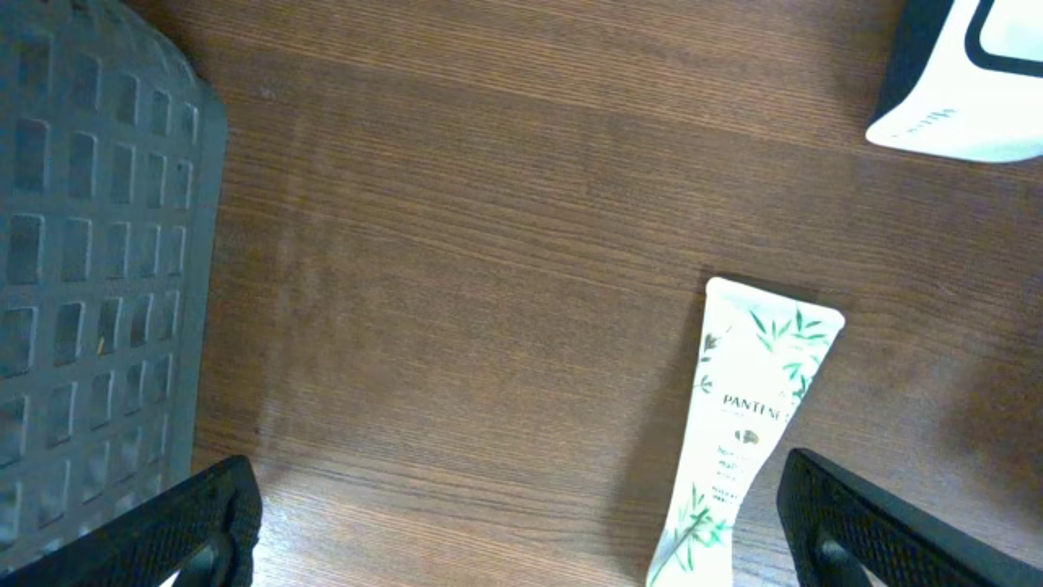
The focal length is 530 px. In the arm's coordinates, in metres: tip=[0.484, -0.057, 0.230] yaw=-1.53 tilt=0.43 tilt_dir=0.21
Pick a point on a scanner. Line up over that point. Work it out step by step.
Scanner: at (962, 82)
Spot straight below the gripper: (552, 338)
Gap right in the image ≈ 0.194 m
Gap up in the image ≈ 0.131 m
Image right, in the arm's axes = (cos(yaw), sin(yaw)) = (cos(-1.53), sin(-1.53)) = (0.041, -0.999)
Image up, in the arm's axes = (-sin(yaw), cos(yaw)) = (0.999, 0.041)
Move = gap right * image right + gap up * image up = 0.194 * (0.041, -0.999) + 0.131 * (0.999, 0.041) = (0.139, -0.188) m
Goal = tip + move = (0.484, -0.057) + (0.139, -0.188) = (0.623, -0.245) m
Distance to move = sqrt(0.139^2 + (-0.188)^2) = 0.234 m
Lined up before the move (within 0.02 m)? 0.234 >= 0.02, so no
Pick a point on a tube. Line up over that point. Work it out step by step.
Tube: at (742, 432)
Spot straight below the gripper: (552, 338)
Gap right in the image ≈ 0.106 m
Gap up in the image ≈ -0.046 m
Image right, in the arm's axes = (cos(yaw), sin(yaw)) = (cos(-1.53), sin(-1.53)) = (0.041, -0.999)
Image up, in the arm's axes = (-sin(yaw), cos(yaw)) = (0.999, 0.041)
Move = gap right * image right + gap up * image up = 0.106 * (0.041, -0.999) + (-0.046) * (0.999, 0.041) = (-0.042, -0.108) m
Goal = tip + move = (0.484, -0.057) + (-0.042, -0.108) = (0.442, -0.165) m
Distance to move = sqrt((-0.042)^2 + (-0.108)^2) = 0.116 m
Lined up before the move (within 0.02 m)? 0.116 >= 0.02, so no
